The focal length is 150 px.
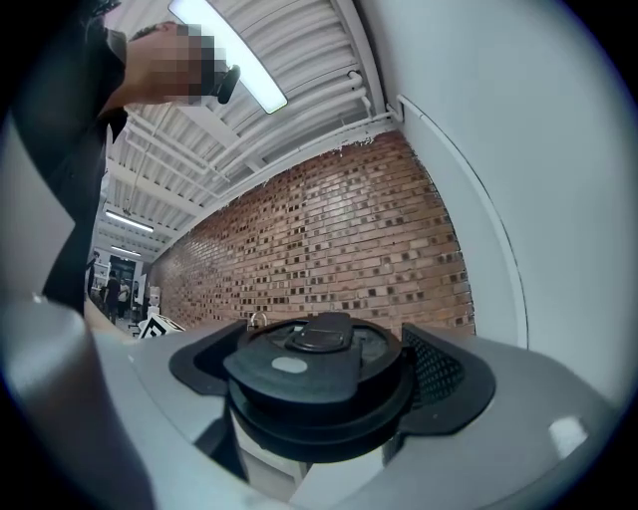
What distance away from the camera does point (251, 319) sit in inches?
44.43

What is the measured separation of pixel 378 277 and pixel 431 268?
1.034ft

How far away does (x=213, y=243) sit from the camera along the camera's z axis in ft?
5.95

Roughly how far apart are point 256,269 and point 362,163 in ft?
4.30

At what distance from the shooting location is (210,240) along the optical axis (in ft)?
6.17

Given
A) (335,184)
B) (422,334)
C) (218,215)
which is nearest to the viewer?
(422,334)

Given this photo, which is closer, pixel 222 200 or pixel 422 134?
pixel 422 134

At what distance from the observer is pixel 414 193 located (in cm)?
90.9

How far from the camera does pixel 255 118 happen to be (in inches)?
50.53

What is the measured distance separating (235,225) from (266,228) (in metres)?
0.58

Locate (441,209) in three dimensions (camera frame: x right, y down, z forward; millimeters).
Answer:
(760, -264, 807)

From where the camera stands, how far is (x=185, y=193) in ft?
7.04

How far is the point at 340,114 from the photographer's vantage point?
4.436 ft

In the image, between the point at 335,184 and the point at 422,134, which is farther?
the point at 335,184

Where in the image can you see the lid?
(316, 370)

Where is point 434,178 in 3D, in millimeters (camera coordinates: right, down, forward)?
(757, -490, 833)

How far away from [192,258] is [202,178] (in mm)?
1311

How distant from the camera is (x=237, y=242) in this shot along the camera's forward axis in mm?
1553
